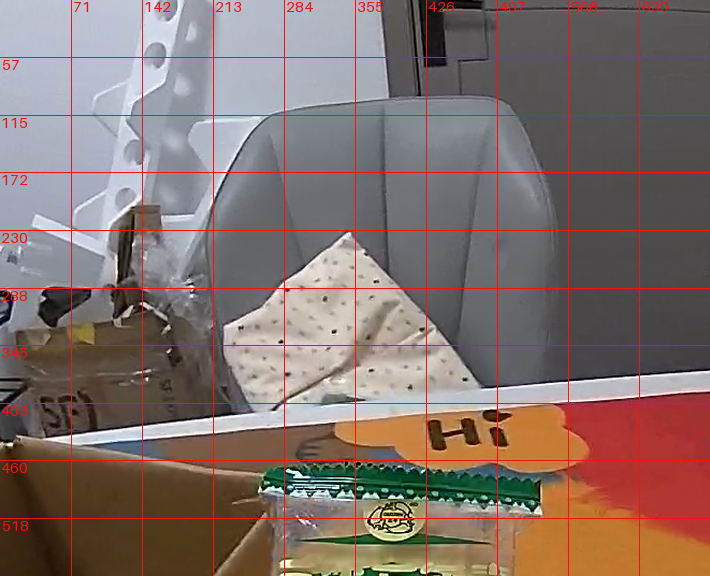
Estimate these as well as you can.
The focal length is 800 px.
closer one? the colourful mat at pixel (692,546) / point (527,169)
The colourful mat at pixel (692,546)
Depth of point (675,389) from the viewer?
55.3 cm
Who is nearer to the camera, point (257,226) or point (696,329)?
Point (257,226)
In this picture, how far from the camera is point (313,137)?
115.8 cm
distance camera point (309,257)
114.5 cm
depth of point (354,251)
110.9 cm
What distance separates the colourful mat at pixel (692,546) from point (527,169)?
72.0 cm
